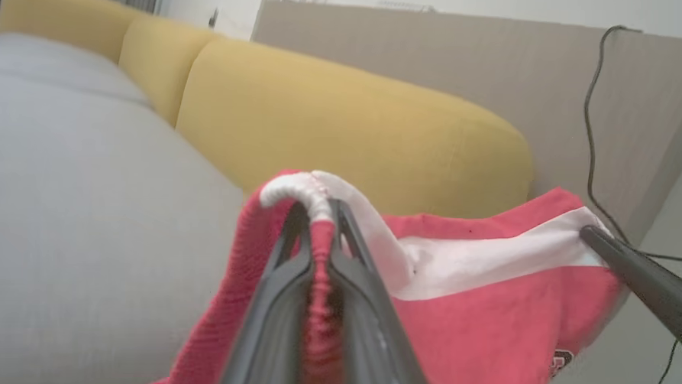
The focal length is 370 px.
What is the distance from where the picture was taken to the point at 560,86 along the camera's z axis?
0.74 m

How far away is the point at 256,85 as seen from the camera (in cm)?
95.3

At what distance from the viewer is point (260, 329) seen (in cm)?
6.7

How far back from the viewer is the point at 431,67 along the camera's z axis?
3.149ft

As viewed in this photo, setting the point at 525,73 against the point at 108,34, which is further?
the point at 108,34

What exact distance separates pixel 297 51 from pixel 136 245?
1144mm

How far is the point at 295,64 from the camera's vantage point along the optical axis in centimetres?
90.8

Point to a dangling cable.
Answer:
(587, 123)

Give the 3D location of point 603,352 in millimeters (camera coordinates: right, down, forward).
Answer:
(584, 357, 859)

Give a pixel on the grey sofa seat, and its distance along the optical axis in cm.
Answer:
(18, 208), 41.6 cm

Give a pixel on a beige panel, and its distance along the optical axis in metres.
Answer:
[515, 63], 0.805 metres

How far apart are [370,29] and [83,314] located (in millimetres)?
1056

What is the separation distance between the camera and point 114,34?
83.67 inches

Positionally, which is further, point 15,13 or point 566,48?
point 15,13

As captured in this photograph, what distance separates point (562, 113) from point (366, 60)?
583mm

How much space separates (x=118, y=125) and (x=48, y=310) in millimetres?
652

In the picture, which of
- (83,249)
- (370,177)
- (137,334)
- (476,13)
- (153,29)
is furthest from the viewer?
(153,29)

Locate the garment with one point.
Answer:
[491,316]

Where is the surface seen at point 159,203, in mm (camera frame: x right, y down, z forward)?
(-283, 17, 564)

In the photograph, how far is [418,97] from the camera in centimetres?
64.4

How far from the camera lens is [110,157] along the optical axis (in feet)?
2.12
